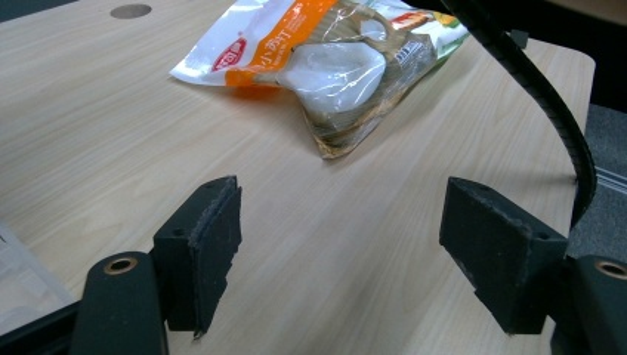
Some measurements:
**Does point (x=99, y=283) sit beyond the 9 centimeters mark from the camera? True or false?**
False.

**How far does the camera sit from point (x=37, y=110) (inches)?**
10.7 inches.

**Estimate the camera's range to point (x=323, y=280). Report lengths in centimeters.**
18.1 centimeters.

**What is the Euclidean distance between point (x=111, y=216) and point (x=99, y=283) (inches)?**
6.7 inches.

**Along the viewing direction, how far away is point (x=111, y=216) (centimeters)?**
20.5 centimeters.

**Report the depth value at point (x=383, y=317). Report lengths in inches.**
6.6 inches.

